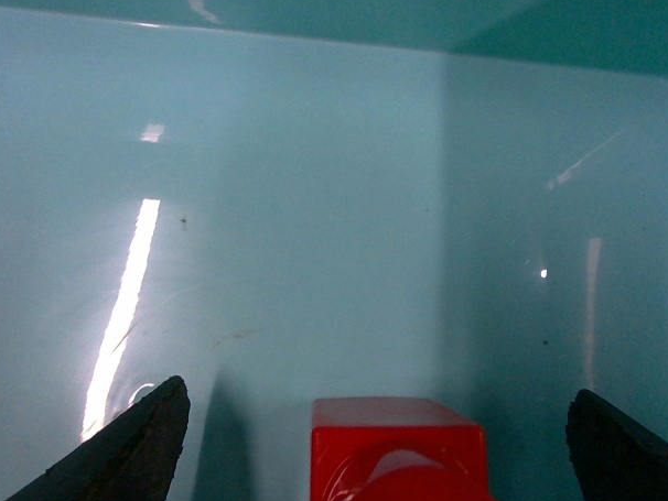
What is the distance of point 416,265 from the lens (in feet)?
0.388

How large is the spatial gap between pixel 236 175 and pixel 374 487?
0.282 ft

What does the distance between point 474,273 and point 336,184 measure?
0.146ft

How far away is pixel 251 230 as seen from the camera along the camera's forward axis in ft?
0.388

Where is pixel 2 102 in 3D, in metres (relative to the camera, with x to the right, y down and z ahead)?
(-0.092, -0.041, 0.124)

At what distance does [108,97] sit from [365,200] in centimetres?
7.8

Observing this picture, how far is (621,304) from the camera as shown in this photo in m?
0.119

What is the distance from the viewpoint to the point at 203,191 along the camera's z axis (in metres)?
0.120

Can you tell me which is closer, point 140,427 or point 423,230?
point 140,427

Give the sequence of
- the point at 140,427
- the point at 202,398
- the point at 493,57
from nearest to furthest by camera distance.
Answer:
the point at 140,427, the point at 202,398, the point at 493,57

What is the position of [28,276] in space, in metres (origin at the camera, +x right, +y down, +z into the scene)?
(-0.079, 0.007, 0.114)

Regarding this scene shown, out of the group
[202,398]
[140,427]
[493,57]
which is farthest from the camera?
[493,57]

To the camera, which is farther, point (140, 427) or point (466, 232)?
point (466, 232)

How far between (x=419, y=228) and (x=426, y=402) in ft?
0.148

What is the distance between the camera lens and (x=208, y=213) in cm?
11.9

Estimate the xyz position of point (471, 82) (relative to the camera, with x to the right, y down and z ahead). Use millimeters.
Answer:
(40, -49, 129)

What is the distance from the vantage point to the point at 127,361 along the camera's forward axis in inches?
4.33

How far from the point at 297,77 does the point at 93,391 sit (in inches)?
3.91

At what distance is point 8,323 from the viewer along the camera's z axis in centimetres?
11.1

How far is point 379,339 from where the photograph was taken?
0.372ft

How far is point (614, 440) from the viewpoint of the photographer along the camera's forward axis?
0.081 m

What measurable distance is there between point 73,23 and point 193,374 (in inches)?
4.17
